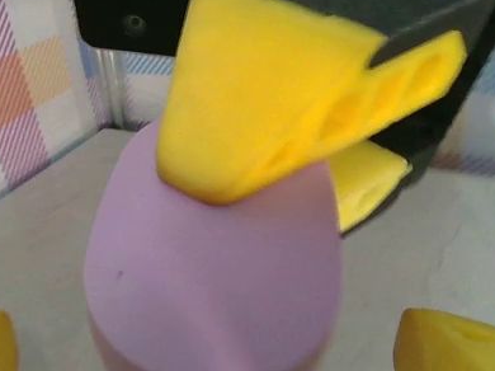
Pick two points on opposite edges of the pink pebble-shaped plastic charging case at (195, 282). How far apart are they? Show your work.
Real size ≈ 4.0 cm
Edges: (87, 257), (335, 315)
Size in pixels = √((335 − 87)² + (315 − 257)²) = 255 px
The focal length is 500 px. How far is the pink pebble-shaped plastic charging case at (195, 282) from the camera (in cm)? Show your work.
Distance from the camera = focal length × real size / size in pixels = 500 × 4.0 / 255 = 7.8 cm
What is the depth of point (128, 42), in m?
0.176
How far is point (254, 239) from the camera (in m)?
0.081
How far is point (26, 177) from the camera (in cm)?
74.0
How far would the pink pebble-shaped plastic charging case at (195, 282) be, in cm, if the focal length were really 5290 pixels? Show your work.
Distance from the camera = focal length × real size / size in pixels = 5290 × 4.0 / 255 = 83.0 cm
